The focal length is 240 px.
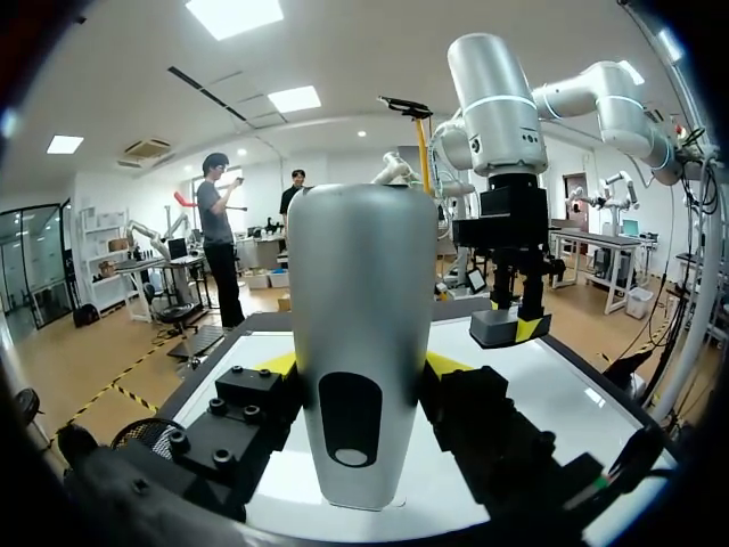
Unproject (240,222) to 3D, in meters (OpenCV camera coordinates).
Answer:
(-2.811, -0.986, 4.927)

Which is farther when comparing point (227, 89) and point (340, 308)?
point (227, 89)

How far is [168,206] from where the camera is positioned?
7.788ft

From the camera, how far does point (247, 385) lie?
6.9 centimetres

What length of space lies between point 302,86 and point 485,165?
2980mm

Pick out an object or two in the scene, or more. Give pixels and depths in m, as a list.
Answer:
- probe [359,263]: 0.071 m

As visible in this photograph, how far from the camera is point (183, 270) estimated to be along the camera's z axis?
2382mm

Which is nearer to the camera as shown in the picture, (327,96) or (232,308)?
(232,308)

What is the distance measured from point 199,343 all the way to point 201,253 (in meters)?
1.125

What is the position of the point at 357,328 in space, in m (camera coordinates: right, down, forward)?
(-0.002, 0.020, 0.074)

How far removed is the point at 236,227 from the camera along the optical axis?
4.937 metres

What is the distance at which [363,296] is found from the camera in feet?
0.238

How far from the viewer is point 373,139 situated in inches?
172.69

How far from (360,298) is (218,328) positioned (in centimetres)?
267.0

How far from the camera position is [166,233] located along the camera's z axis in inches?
105.91

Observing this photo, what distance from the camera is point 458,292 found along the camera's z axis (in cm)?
196.5

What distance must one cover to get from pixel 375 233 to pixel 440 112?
4.160 m

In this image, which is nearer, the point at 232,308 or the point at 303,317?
the point at 303,317
